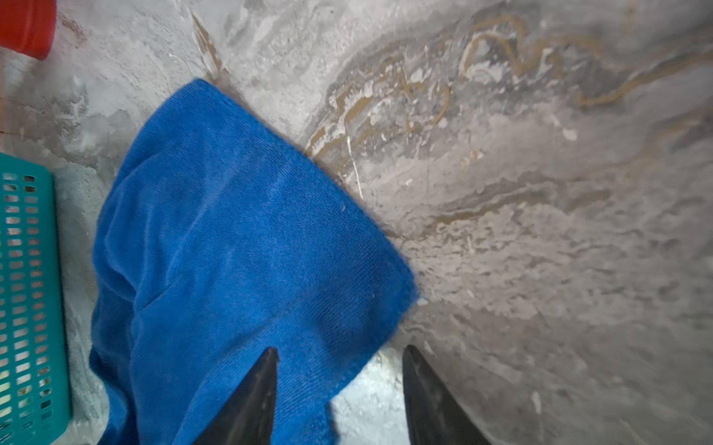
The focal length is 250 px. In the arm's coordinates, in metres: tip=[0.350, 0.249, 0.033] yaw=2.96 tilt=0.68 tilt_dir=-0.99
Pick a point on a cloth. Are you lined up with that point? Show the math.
Cloth: at (243, 260)
Where the gripper would land if lowered straight down: (355, 342)
Error right in the image ≈ -0.064 m
Error up in the image ≈ 0.029 m
Image right, in the arm's axes = (cos(yaw), sin(yaw)) = (cos(2.96), sin(2.96)) = (-0.984, 0.181)
Image up, in the arm's axes = (-sin(yaw), cos(yaw)) = (-0.181, -0.984)
Move = error right × image right + error up × image up = -0.064 × (-0.984, 0.181) + 0.029 × (-0.181, -0.984) = (0.058, -0.040) m
New position = tip + move = (0.350, 0.249) + (0.058, -0.040) = (0.408, 0.209) m
Distance to move = √(0.058² + (-0.040)²) = 0.070 m
Lined up (within 0.02 m)? 0.070 ≥ 0.02, so no
